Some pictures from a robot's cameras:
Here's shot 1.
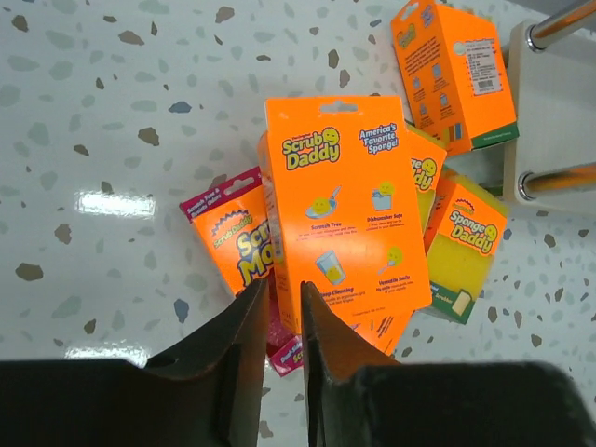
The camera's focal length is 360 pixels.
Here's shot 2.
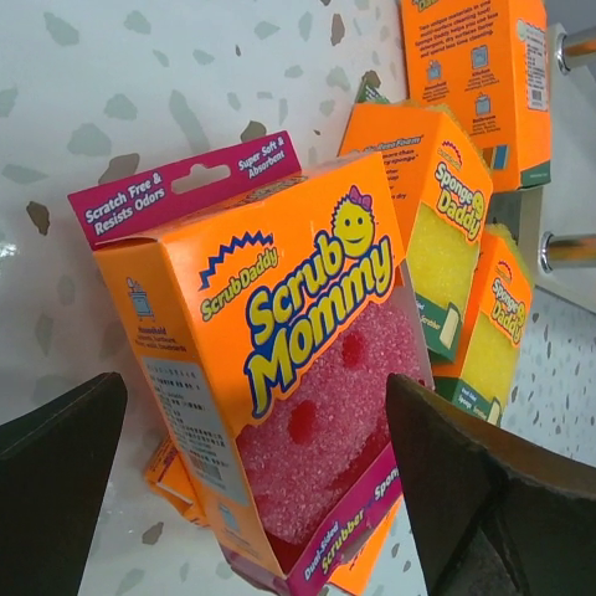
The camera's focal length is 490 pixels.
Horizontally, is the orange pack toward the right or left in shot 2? Right.
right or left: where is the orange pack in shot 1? Right.
